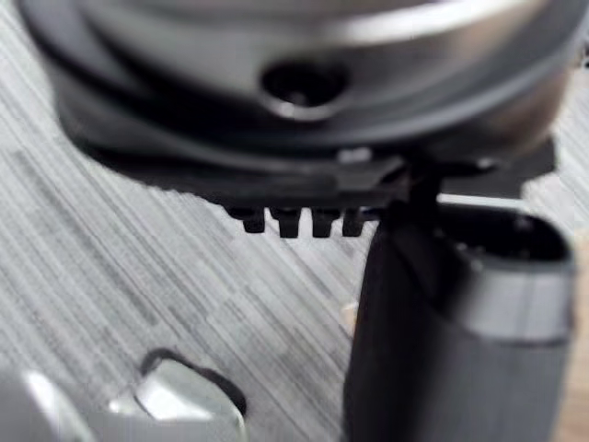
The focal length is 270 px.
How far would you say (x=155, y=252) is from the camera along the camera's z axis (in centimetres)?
52.1

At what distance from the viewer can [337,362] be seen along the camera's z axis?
1.863 feet

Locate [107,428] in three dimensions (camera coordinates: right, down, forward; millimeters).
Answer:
(-73, 69, 101)

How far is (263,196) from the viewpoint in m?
0.060

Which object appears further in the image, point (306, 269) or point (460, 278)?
point (306, 269)

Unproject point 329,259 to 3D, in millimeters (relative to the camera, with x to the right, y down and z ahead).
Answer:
(54, 46, 640)

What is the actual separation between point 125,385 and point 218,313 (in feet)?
0.572

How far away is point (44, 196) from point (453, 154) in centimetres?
66.9

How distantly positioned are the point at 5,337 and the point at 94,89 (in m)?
0.589

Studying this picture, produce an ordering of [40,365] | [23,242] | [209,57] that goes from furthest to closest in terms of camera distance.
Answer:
[23,242] → [40,365] → [209,57]

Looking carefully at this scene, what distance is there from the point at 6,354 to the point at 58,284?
117 millimetres

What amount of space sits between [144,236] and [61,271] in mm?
135

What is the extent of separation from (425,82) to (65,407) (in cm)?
13.6

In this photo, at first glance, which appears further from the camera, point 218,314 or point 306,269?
point 306,269

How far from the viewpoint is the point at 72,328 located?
44.4cm

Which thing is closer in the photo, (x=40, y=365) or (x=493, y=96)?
(x=493, y=96)

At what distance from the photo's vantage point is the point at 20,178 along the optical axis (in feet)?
1.587

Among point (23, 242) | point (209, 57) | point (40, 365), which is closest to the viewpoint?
point (209, 57)

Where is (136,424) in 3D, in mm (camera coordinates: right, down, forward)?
(-76, 83, 123)

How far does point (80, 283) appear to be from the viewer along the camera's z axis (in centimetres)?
46.6

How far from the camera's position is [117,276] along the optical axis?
48.7 centimetres

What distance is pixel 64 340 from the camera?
436 mm

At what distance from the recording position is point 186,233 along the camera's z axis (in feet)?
1.806
